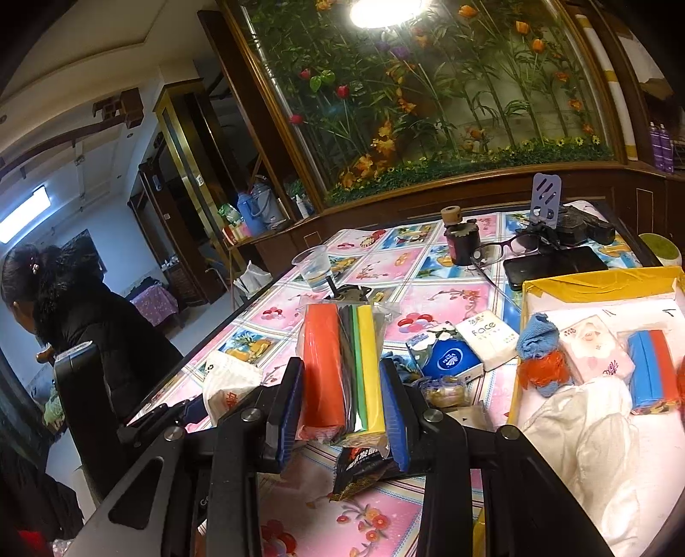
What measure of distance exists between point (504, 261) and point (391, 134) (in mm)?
1149

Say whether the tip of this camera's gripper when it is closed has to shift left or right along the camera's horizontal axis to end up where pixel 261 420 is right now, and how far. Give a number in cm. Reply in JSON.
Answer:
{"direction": "left", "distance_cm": 2.6}

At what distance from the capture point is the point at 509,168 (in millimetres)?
917

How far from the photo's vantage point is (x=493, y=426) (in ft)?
0.546

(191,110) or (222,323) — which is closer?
(222,323)

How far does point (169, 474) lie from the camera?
0.151 ft

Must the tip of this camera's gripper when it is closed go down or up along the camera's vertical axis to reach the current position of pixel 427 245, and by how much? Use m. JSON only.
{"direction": "up", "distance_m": 0.142}

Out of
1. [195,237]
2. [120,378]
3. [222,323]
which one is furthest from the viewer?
[195,237]

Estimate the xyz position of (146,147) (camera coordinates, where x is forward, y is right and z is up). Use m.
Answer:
(2.379, -2.555, 1.986)

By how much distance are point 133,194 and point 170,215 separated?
138.1 centimetres

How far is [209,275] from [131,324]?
10.747ft

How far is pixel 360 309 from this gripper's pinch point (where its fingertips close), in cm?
3.8

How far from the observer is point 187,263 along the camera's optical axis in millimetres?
3396

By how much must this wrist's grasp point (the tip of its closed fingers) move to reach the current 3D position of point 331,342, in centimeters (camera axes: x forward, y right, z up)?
(0.4, -0.5, 1.3)

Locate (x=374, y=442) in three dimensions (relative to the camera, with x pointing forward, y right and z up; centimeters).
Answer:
(10.2, 1.6, -6.4)

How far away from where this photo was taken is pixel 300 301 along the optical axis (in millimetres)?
528

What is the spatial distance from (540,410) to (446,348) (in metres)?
0.121

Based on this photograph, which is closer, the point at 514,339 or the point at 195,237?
the point at 514,339

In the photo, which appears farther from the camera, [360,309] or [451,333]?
[451,333]

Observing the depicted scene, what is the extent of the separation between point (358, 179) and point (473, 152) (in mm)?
680

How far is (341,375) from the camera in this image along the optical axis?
0.120m

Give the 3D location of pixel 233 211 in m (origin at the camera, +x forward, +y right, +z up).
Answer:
(2.106, -0.923, 0.751)

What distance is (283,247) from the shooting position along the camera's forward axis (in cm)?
177.5

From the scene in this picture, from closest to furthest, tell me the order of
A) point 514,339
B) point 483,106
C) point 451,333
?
point 514,339
point 451,333
point 483,106

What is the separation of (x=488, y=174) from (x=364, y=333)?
4.030ft

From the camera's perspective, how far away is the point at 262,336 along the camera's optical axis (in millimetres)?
463

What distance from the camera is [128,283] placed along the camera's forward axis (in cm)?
354.8
